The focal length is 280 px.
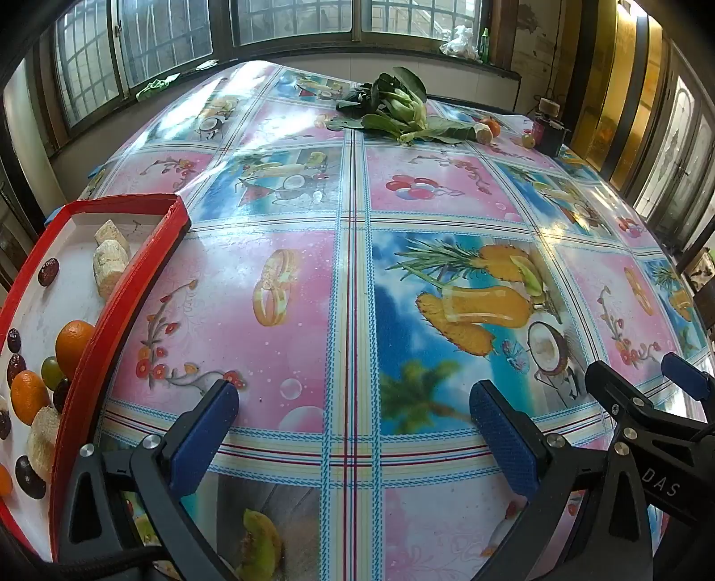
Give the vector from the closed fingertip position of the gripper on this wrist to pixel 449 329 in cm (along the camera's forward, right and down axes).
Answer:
(0.3, 4.8, -2.1)

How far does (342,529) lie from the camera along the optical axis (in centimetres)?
7.9

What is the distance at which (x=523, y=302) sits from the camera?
143 millimetres

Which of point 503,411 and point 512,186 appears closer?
point 503,411

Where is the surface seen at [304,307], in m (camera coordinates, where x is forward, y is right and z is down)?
(0.140, -0.025, 0.003)

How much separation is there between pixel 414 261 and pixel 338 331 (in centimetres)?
6.4

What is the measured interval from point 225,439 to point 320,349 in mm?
61

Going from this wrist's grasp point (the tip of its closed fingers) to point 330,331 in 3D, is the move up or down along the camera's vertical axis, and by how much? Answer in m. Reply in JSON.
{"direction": "up", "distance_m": 0.021}

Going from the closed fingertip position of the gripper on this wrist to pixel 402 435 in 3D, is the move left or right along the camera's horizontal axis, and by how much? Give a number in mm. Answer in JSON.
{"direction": "right", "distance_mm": 20}

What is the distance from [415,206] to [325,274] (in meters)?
0.09

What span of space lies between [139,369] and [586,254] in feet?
1.09

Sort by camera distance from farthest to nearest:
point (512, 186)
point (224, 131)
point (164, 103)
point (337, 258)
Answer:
point (164, 103)
point (224, 131)
point (512, 186)
point (337, 258)

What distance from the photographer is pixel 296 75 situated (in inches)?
14.57

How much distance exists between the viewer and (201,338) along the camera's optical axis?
0.420 feet

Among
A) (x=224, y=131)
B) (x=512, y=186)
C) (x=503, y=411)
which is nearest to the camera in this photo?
(x=503, y=411)

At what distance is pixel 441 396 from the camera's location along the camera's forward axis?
11.3 cm

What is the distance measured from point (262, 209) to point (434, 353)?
157mm

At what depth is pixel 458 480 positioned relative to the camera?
0.294 feet

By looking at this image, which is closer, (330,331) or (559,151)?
(330,331)

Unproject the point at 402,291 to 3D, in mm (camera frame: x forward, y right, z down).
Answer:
(146, 26, -6)

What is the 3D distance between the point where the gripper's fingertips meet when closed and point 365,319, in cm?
2.7

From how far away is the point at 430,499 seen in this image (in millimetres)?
86

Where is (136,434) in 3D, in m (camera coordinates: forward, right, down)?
(0.093, -0.109, 0.066)

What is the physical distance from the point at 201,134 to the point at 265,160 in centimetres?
11.7

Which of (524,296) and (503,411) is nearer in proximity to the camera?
(503,411)

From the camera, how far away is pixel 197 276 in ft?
0.50

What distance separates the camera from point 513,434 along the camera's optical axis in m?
0.07
